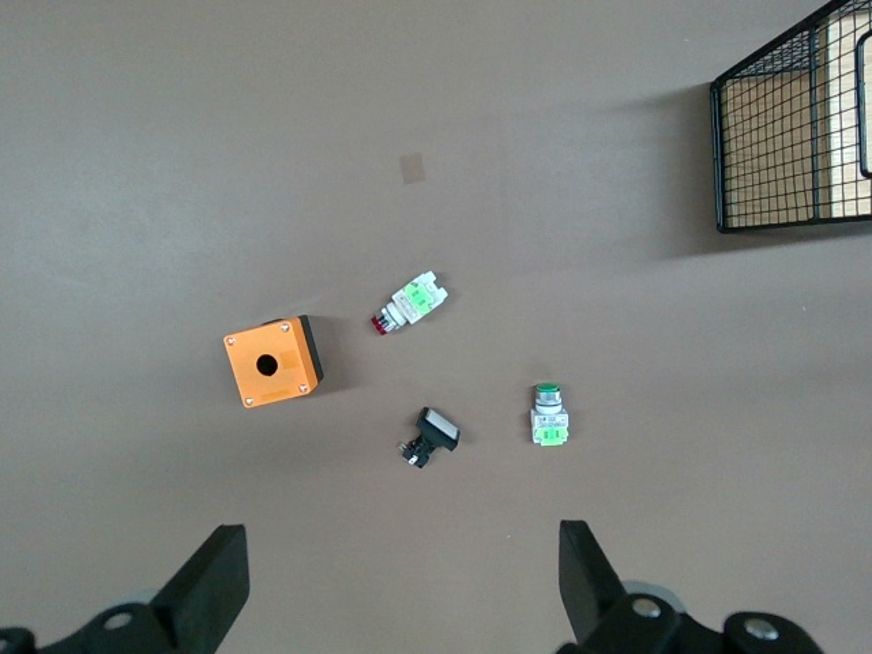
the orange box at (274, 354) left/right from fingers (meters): 0.156 to the left
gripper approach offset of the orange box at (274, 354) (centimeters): 36.4
